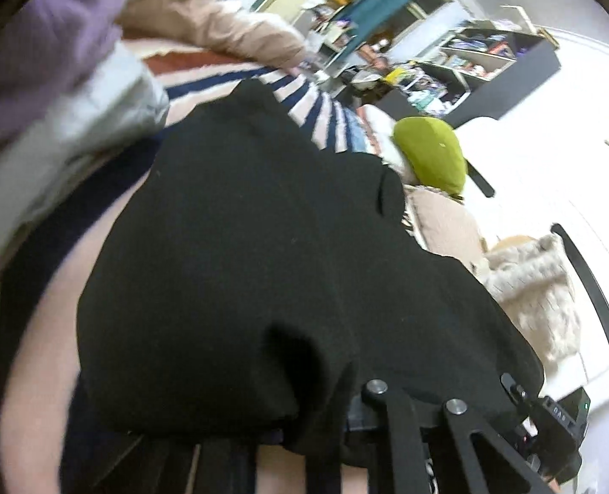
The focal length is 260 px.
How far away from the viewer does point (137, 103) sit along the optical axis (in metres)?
0.135

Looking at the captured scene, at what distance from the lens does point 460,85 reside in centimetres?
134.8

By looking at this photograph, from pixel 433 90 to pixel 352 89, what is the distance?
0.687 m

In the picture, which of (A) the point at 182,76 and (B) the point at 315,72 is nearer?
(A) the point at 182,76

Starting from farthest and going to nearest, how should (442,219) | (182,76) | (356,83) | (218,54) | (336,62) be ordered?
(336,62) > (356,83) > (442,219) > (218,54) > (182,76)

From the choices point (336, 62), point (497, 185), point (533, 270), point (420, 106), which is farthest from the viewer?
point (336, 62)

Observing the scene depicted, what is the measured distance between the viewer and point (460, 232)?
1.951ft

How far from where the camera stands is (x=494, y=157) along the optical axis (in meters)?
0.972

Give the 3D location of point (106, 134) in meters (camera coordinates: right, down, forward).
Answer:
(-0.133, -0.080, 0.127)

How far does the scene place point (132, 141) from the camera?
0.159 meters

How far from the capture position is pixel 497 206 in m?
0.849

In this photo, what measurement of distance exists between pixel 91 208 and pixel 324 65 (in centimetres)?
287.8

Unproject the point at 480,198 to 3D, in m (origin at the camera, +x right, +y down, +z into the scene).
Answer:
(0.760, -0.228, 0.934)

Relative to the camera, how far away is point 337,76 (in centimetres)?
222.2

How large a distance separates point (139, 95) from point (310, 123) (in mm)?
453

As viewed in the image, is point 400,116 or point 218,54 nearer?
point 218,54

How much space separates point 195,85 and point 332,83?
2536 millimetres

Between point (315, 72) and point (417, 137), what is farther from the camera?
point (315, 72)

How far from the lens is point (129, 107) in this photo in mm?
129

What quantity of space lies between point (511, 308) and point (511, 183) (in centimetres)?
73.5

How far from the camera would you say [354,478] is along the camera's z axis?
0.114 metres

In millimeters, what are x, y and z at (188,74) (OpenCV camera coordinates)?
(-171, -260, 298)

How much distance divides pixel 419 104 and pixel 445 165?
0.809 meters
